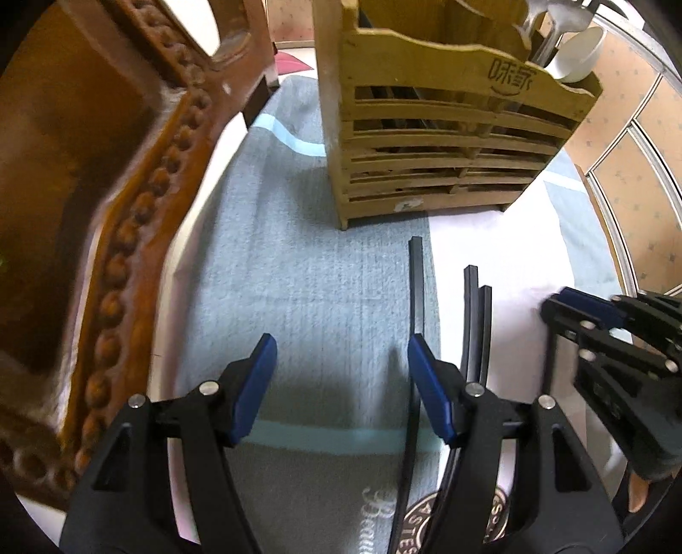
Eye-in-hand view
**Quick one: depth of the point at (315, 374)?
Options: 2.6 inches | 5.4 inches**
5.4 inches

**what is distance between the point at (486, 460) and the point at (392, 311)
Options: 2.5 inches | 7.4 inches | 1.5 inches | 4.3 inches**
4.3 inches

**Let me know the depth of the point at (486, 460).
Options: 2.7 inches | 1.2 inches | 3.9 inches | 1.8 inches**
1.8 inches

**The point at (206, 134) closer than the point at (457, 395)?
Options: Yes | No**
No

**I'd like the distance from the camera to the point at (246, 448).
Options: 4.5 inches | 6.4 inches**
4.5 inches

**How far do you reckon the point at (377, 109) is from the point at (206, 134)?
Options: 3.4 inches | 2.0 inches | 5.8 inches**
3.4 inches

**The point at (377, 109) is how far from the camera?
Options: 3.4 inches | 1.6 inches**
3.4 inches

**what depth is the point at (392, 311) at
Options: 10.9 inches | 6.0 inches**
6.0 inches

